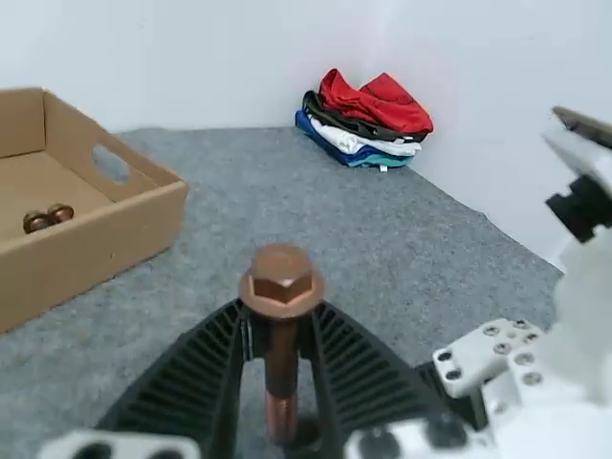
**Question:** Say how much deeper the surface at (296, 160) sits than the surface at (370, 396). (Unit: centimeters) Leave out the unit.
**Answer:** 54.0

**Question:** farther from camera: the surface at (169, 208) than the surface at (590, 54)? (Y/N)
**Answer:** N

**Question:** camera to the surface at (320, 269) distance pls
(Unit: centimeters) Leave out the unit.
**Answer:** 43.3

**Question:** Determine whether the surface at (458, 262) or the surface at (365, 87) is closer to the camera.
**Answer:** surface at (458, 262)

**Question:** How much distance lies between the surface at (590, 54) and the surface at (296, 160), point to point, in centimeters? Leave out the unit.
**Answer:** 40.1

